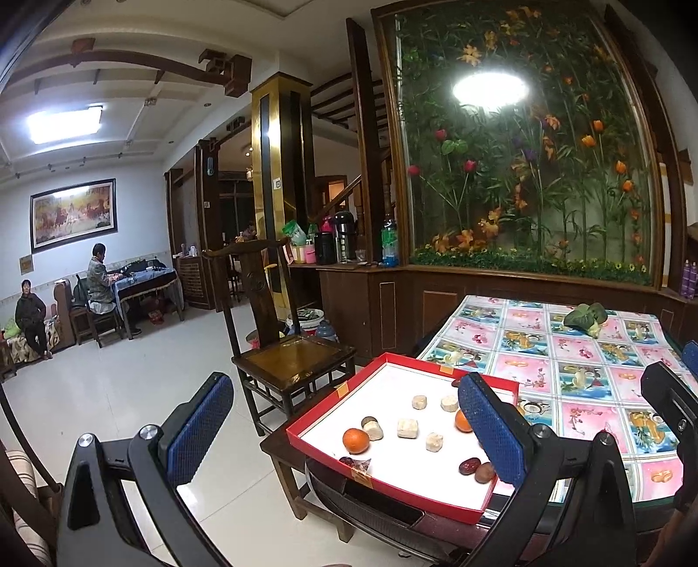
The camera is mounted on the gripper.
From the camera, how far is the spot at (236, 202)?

4.89 metres

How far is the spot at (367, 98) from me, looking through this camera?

1.61 metres

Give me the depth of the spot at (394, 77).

1.42 metres

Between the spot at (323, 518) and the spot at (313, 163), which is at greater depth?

the spot at (313, 163)

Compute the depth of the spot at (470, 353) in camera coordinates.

0.54 metres

